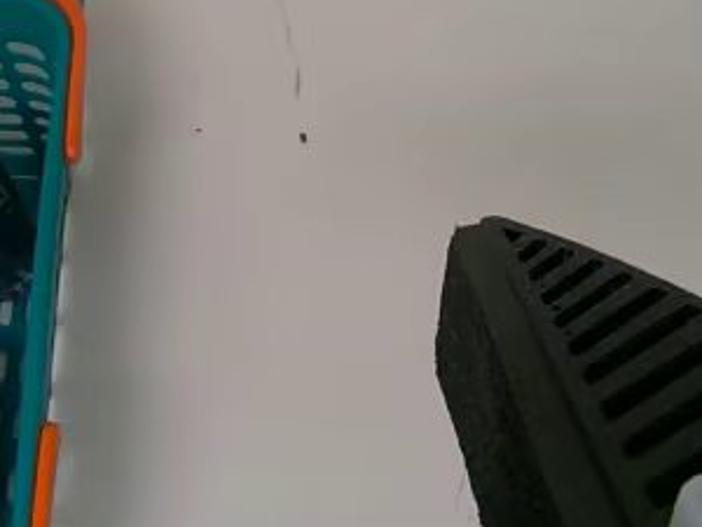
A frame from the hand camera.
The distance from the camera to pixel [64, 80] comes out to 42.8cm.
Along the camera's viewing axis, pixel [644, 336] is 9.9cm out.
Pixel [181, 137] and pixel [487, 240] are 39.8cm apart.
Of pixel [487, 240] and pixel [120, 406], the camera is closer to pixel [487, 240].
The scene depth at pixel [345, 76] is 51.7cm.
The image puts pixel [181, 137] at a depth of 49.4cm.
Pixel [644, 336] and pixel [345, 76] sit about 43.5cm from each other.
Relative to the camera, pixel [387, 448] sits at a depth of 44.4cm.
